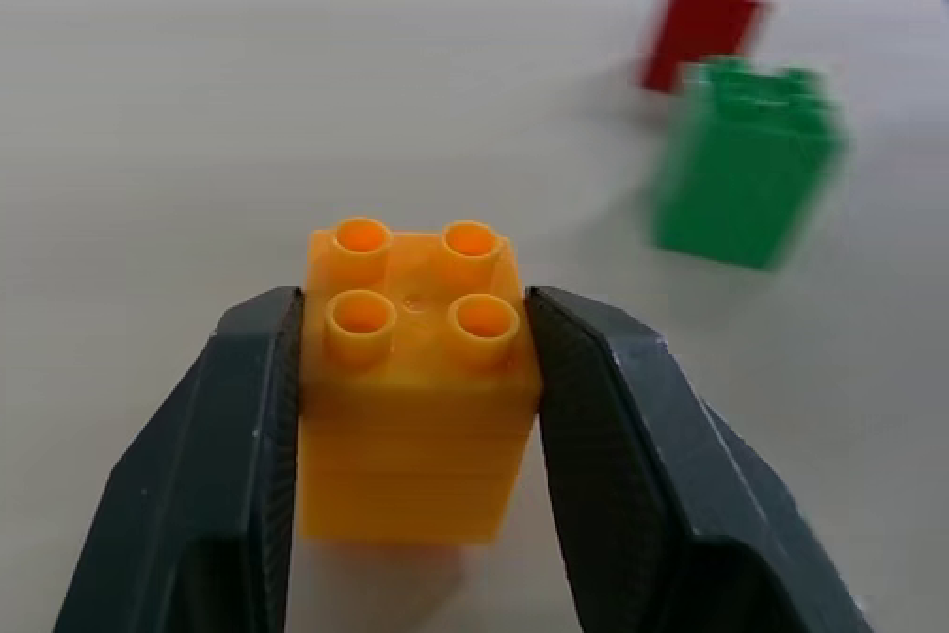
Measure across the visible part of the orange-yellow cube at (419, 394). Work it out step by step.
Real size ~ 4.5 cm
Edges: (414, 549), (425, 233)
Size in pixels = sqrt((425 - 414)**2 + (549 - 233)**2) = 316 px
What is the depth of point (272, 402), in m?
0.072
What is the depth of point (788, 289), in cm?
17.4
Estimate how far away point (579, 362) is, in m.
0.082
